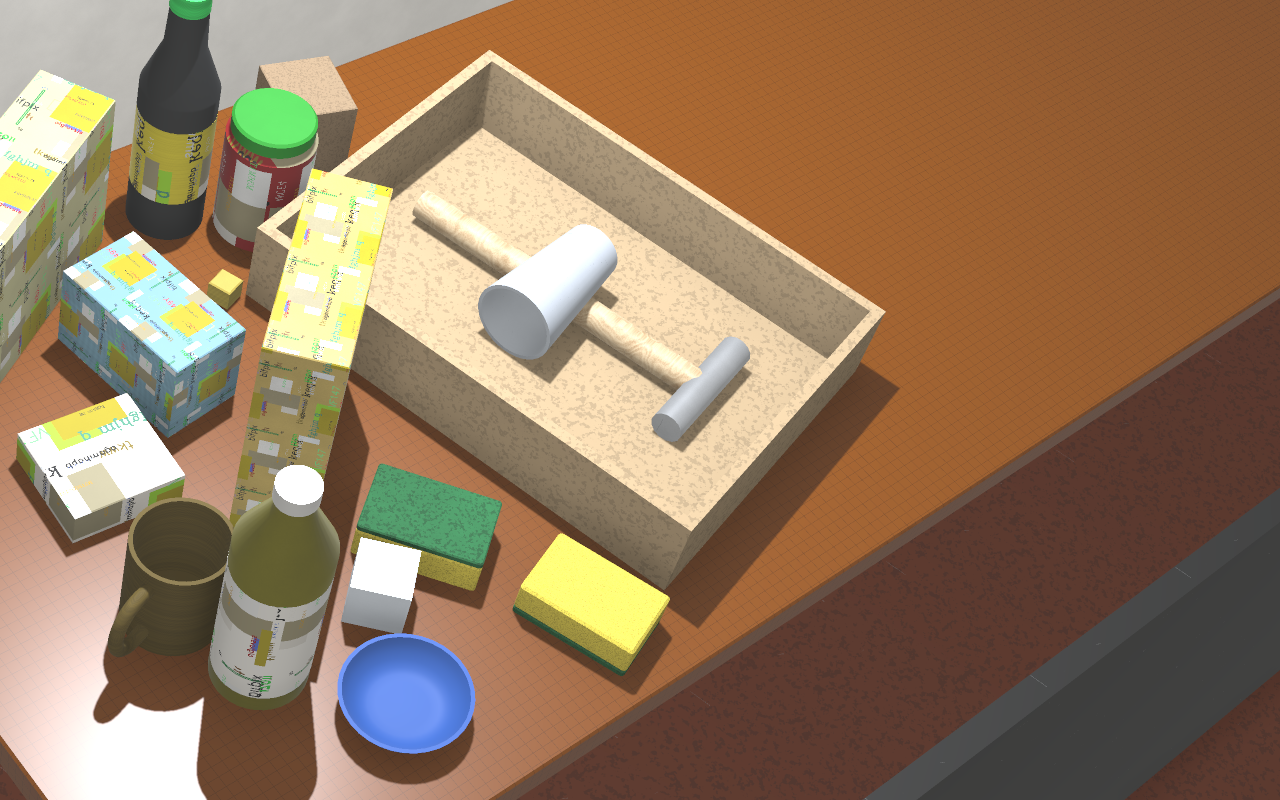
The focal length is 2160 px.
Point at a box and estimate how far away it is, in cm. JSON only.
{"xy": [150, 333], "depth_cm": 152.8}
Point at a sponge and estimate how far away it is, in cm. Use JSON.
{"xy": [430, 523], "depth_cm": 153.6}
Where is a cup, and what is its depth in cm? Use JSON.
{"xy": [546, 292], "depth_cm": 166.2}
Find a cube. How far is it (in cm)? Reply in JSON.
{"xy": [224, 289], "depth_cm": 164.6}
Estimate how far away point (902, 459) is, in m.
1.738
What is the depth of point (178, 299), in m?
1.554
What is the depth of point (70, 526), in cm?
148.2
